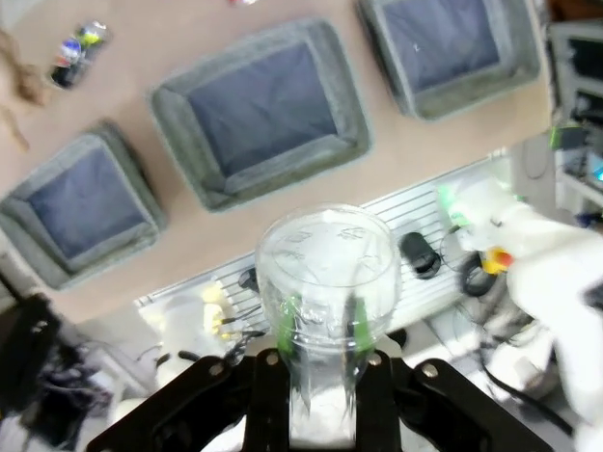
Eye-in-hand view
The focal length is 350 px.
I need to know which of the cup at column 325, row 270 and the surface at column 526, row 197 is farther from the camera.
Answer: The surface at column 526, row 197 is the more distant one.
